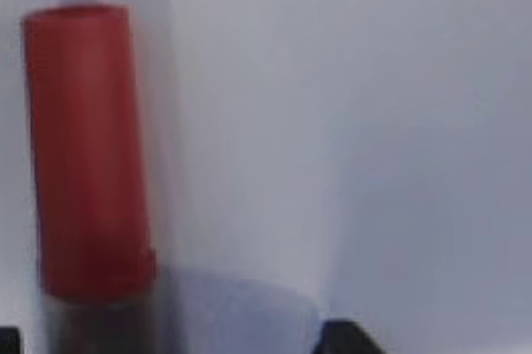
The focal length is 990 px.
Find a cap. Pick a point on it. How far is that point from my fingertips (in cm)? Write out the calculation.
Where the fingertips would meet: pixel (162, 352), depth ≈ 12.1 cm
Cap: pixel (90, 172), depth ≈ 11.0 cm
Forward = object depth − fingertip depth = 11.0 − 12.1 = -1.1 cm
Right of the fingertips ≈ -0.8 cm
Down from the fingertips ≈ -2.2 cm
Total distance = √(forward² + right² + down²) = √((-1.1)² + (-0.8)² + (-2.2)²) = 2.6 cm
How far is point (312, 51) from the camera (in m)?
0.113
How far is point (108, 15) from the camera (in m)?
0.107
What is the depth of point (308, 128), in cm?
11.5
